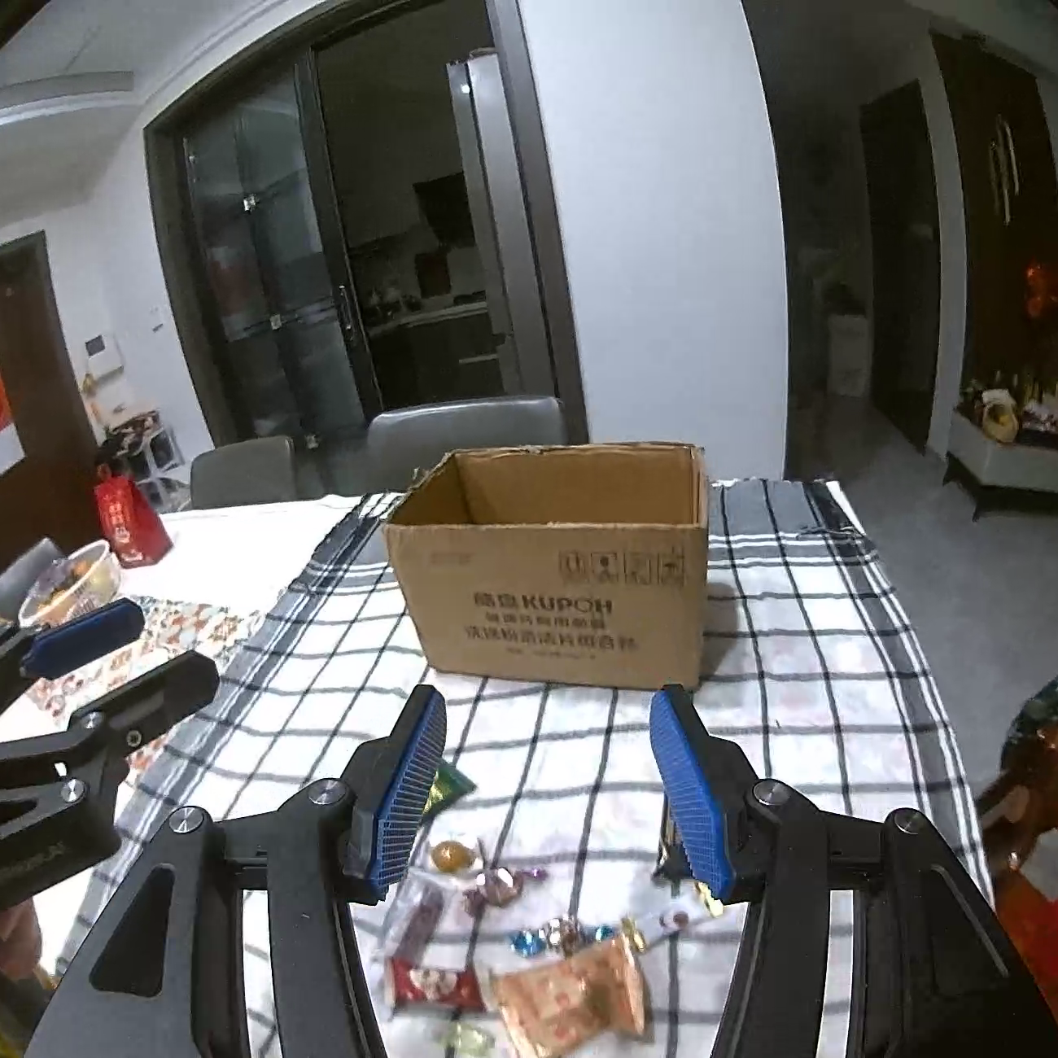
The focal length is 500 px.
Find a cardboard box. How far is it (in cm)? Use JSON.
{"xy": [538, 563], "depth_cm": 33.5}
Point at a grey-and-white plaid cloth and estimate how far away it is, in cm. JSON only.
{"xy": [818, 681], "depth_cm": 35.9}
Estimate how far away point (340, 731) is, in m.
0.393
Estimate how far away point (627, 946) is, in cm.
20.7
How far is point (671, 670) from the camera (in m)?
0.364
